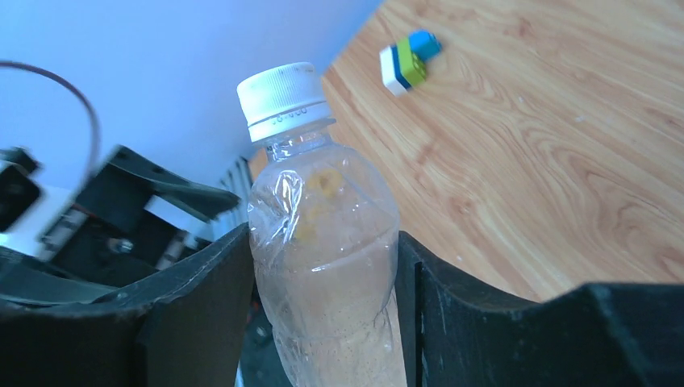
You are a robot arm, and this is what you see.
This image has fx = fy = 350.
**Question:** From the camera, how far is the spot at column 240, row 332 (inches)? Round it. Leave out the unit.
**Answer:** 5

**Question:** Please give distance of the spot at column 240, row 332 from the spot at column 521, row 260. In inches, please. Round it. Leave out the unit.
**Answer:** 11

**Question:** What's the spatial distance between the spot at column 280, row 300 and the spot at column 102, row 82 (inches)? Round it. Leave out the unit.
**Answer:** 24

**Question:** How far into the scene is the spot at column 179, row 266, counting from the camera (inches)? Round it. Leave out the unit.
**Answer:** 4

**Question:** I need to know which of the spot at column 102, row 82 and the spot at column 280, row 300 is farther from the camera.
**Answer:** spot at column 102, row 82

**Question:** I need the actual distance from the spot at column 179, row 266 to the spot at column 645, row 53, not the on-screen one. In inches, please. Round it. Leave out the unit.
**Answer:** 16

**Question:** Along the viewing direction, how far away is the spot at column 521, row 260 (inches)? Round it. Leave out the unit.
**Answer:** 12

